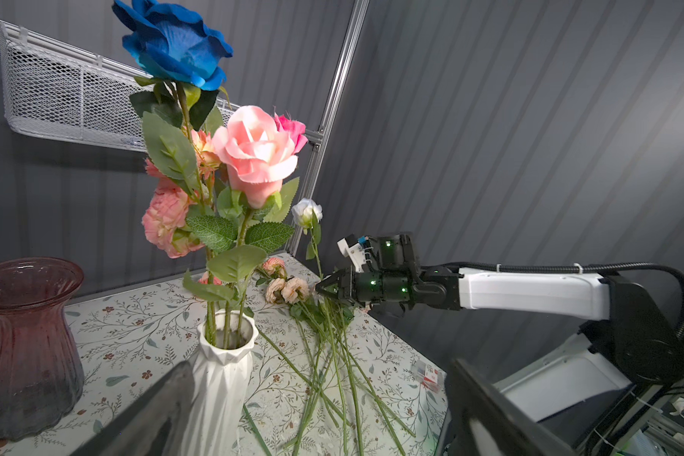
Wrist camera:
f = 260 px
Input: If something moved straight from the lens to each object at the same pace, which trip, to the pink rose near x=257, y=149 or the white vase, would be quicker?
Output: the pink rose
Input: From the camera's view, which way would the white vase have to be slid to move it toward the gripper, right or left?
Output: right
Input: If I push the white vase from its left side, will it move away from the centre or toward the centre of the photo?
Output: toward the centre
